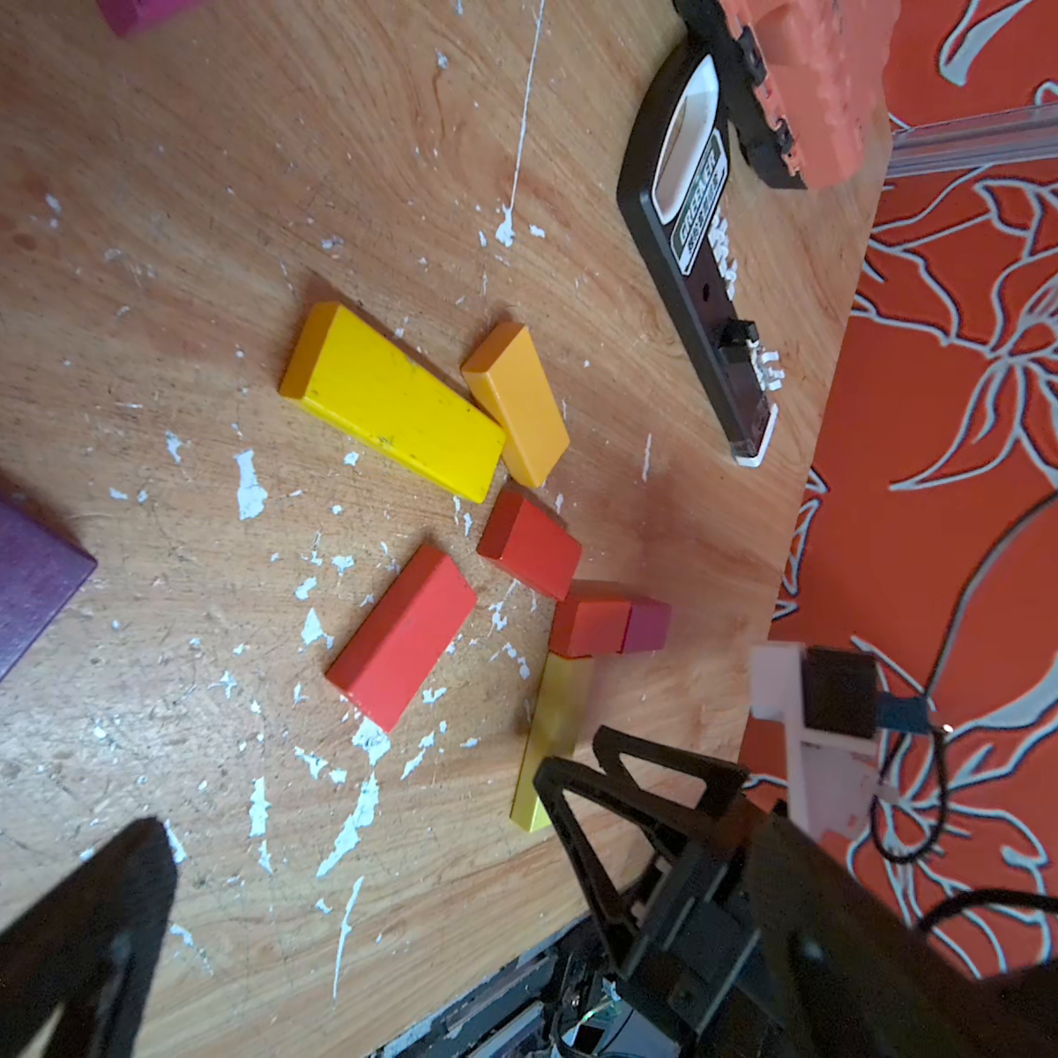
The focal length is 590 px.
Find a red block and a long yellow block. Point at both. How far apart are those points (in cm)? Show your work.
Red block: at (380, 670), depth ≈ 21.2 cm
Long yellow block: at (351, 376), depth ≈ 17.9 cm
Gap in the image plane ≈ 9.1 cm
Depth gap = 21.2 − 17.9 = 3.3 cm
Distance = √(gap in the image plane² + depth gap²) = √(9.1² + 3.3²) = 9.7 cm
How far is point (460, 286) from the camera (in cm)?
22.4
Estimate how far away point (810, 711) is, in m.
0.261
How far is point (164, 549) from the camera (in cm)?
16.3
